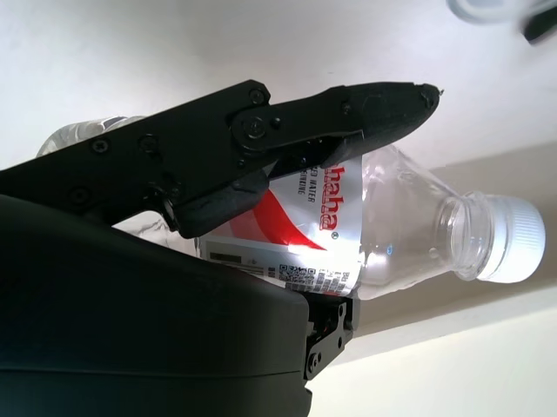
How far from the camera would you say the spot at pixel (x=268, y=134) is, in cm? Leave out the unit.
7.8
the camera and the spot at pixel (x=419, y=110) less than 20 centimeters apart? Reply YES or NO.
YES
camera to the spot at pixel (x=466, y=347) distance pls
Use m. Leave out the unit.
0.614
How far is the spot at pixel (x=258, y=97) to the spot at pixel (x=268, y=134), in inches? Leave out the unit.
0.4
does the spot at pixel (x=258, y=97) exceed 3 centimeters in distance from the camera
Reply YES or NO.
YES
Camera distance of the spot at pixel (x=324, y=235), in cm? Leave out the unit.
10.1
